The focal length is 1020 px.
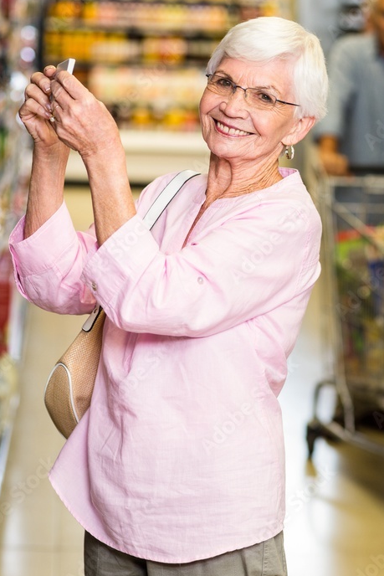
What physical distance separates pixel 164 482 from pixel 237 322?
0.98 ft

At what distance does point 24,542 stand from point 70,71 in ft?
7.71

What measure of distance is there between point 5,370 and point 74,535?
1039mm

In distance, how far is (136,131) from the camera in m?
11.3

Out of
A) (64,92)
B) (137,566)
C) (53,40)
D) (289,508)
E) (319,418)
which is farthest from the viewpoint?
(53,40)

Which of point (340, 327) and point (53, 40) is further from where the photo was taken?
point (53, 40)

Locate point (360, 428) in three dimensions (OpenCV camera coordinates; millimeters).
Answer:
(806, 672, 4909)

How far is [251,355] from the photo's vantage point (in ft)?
5.74

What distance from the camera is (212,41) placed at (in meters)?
11.5

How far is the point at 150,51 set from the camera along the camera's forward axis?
11.3 m

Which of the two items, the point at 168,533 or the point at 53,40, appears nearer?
the point at 168,533

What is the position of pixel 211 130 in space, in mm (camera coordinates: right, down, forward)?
(34, -281, 1810)

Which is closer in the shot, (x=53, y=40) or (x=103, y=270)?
(x=103, y=270)

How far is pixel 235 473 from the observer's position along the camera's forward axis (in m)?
1.75

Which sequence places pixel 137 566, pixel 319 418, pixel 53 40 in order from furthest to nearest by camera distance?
pixel 53 40
pixel 319 418
pixel 137 566

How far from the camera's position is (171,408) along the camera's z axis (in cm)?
172

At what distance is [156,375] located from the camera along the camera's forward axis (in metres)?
1.73

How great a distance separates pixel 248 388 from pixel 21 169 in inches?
222

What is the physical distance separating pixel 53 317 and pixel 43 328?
0.85 ft

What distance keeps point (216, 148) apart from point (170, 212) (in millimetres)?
181

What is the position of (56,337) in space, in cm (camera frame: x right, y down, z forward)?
(-83, 30, 621)

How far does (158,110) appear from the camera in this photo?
11.4 meters

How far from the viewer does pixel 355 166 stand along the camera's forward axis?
4.54 m
